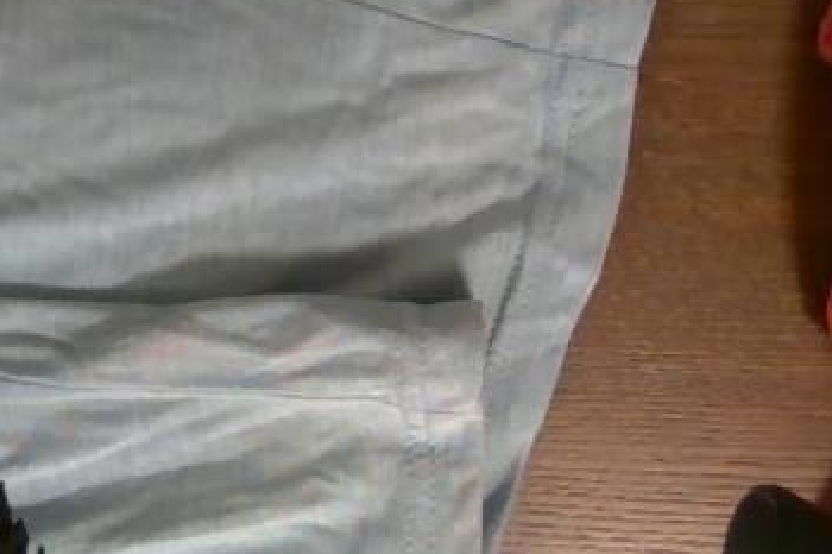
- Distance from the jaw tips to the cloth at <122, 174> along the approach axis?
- 12.2 cm
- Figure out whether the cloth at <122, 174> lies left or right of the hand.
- Left
